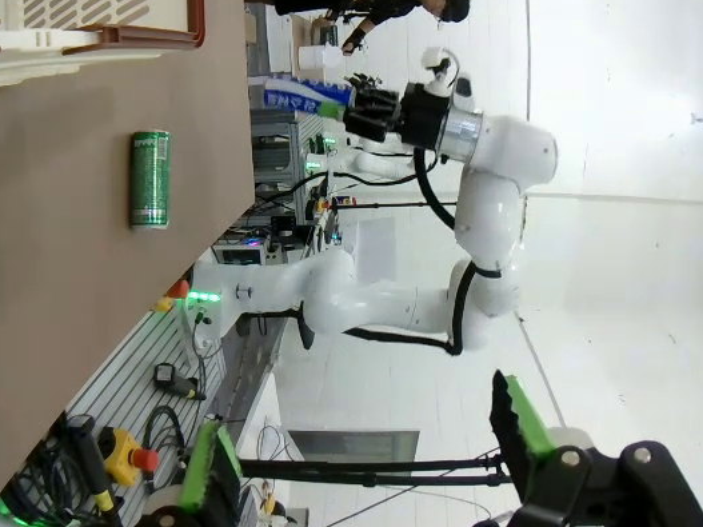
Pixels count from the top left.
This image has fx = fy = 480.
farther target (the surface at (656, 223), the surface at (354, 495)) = surface at (656, 223)
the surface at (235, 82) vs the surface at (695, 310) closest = surface at (235, 82)
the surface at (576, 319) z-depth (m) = 4.22
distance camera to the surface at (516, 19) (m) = 3.48
